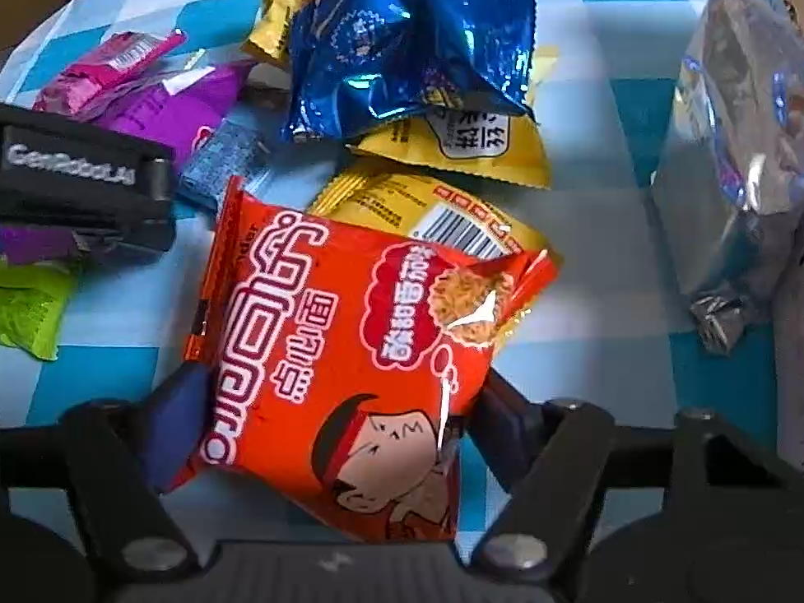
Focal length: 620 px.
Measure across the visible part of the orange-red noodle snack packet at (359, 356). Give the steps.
Actual size ≈ 6.5 cm
Edge pixels: (318, 518), (391, 232)
Apparent size = √((391 - 318)² + (518 - 232)²) = 295 px
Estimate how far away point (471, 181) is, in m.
0.21
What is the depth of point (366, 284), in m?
0.13
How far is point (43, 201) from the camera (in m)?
0.11
